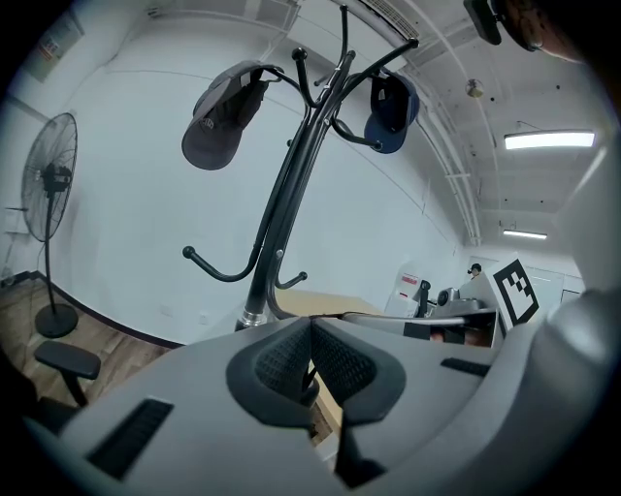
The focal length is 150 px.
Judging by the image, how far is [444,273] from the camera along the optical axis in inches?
107.60

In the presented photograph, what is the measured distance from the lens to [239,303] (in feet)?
3.384

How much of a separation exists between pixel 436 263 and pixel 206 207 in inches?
139.24

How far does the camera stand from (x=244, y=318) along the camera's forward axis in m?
0.225

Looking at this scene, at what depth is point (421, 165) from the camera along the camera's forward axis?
1.745 m

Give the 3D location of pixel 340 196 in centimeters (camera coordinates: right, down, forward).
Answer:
(25.5, -44.7, 124.4)

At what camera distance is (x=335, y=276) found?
4.435 ft

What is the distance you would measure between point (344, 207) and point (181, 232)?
1.291 metres

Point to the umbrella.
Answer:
[306,388]

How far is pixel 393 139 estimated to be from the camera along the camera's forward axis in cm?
28.6

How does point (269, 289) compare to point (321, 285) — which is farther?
point (321, 285)

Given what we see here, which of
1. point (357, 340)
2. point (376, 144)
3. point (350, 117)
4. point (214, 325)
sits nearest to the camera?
point (357, 340)

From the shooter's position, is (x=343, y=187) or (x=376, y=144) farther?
(x=343, y=187)

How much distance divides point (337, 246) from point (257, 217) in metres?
0.718

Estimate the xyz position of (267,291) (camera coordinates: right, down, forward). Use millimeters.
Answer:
(-66, 68, 212)

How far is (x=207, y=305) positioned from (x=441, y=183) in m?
3.828

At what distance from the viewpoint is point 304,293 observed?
1.190m

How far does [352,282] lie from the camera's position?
1453 mm
